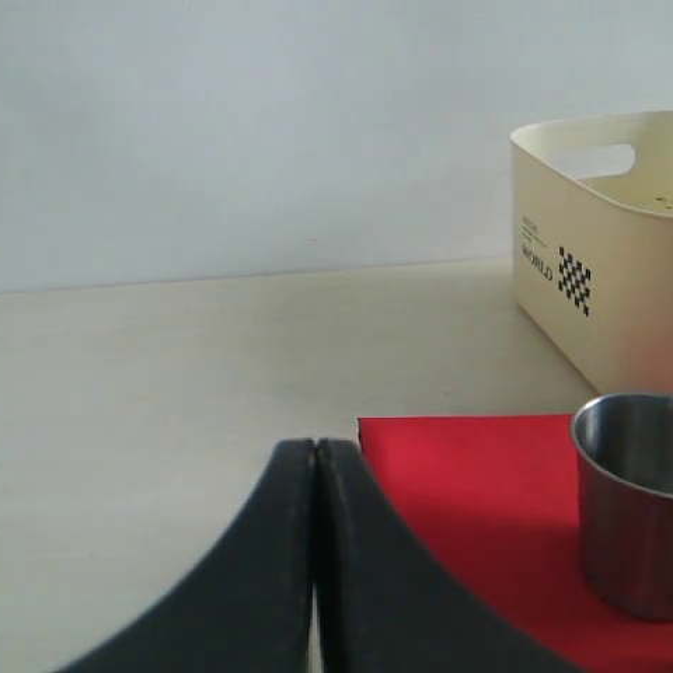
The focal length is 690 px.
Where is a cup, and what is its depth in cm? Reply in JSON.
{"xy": [668, 497], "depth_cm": 27.5}
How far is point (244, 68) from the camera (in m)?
0.595
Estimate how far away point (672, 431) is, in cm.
32.8
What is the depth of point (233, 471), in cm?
42.8
